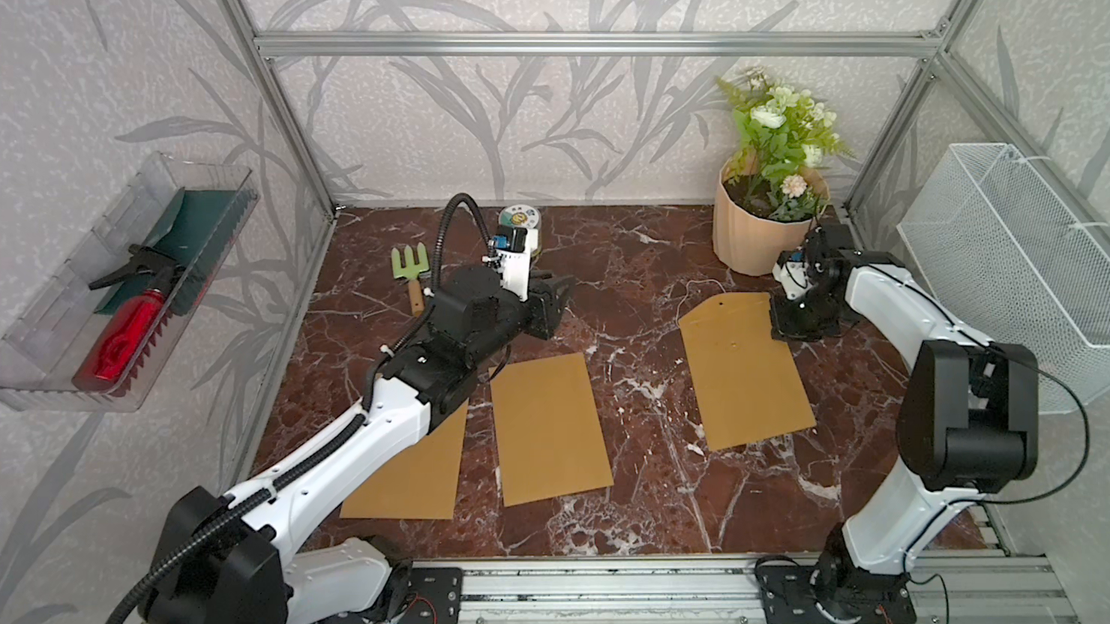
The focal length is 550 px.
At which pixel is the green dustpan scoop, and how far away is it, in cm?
(200, 214), 77.0 cm
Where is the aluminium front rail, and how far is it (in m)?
(961, 601), 0.754 m
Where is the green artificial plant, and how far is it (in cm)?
(786, 138), 92.8 cm
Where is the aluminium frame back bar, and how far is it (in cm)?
(928, 43), 95.3 cm
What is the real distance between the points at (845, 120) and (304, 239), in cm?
115.6
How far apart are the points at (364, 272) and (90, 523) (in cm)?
55.8
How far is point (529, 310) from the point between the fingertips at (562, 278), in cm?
10.2
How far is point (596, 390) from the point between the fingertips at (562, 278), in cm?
26.7
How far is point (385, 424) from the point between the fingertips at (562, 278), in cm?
33.1
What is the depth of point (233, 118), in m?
0.940
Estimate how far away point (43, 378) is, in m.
0.602
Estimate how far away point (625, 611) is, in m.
0.743
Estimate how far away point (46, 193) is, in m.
0.602
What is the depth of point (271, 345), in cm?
105.5
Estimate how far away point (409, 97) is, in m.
1.065
